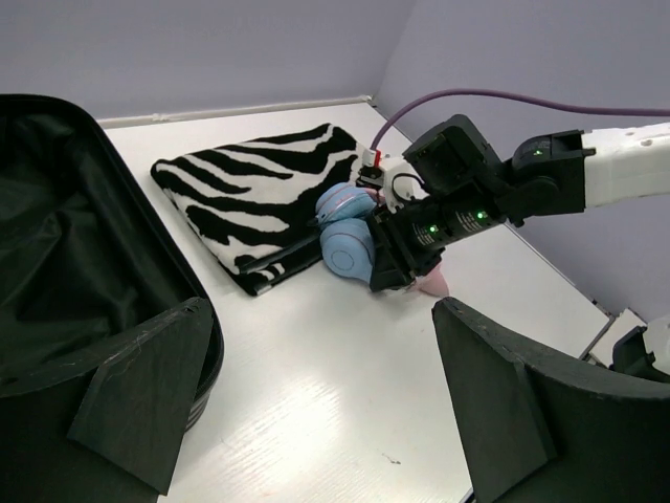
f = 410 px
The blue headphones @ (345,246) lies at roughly 54 cm from the camera.
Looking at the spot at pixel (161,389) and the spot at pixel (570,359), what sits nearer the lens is the spot at pixel (570,359).
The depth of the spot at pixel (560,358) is 9 cm.
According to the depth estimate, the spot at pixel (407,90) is 96 cm from the camera.
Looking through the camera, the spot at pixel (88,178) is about 44 cm away.
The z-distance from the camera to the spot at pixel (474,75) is 84 cm.
